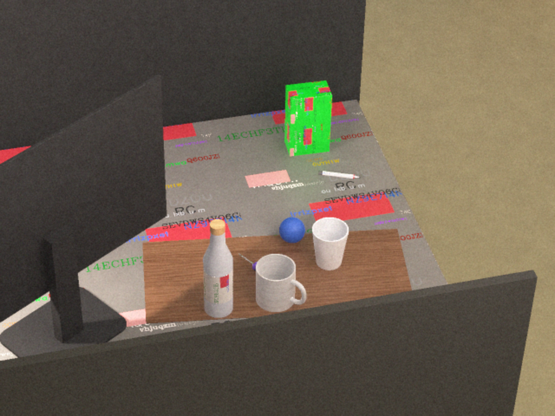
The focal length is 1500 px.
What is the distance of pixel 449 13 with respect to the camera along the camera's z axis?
5504 mm

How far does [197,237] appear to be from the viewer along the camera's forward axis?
3.276m

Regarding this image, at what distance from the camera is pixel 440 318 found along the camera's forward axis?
269.4 centimetres

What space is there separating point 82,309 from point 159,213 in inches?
9.95

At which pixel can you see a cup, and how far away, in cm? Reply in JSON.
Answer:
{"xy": [329, 242], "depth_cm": 313.1}

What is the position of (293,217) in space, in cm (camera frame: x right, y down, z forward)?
(3.5, 2.2, 324.3)

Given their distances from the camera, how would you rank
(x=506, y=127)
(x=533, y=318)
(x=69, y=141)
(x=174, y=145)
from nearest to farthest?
1. (x=69, y=141)
2. (x=174, y=145)
3. (x=533, y=318)
4. (x=506, y=127)

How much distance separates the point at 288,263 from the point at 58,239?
0.512 meters

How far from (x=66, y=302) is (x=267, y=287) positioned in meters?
0.410

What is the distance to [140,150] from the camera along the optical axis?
2.945 m

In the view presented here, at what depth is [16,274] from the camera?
9.320 ft

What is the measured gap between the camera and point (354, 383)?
2.749m

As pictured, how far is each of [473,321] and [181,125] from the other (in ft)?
3.650

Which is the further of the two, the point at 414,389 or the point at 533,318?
the point at 533,318

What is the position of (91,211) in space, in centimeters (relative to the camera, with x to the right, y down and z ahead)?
(-36.3, 0.8, 292.3)

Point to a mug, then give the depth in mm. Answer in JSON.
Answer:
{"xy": [277, 283], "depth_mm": 3048}

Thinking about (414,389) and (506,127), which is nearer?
(414,389)

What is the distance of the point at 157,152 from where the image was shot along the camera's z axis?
2.990 m

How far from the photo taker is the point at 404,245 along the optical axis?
3.265 meters
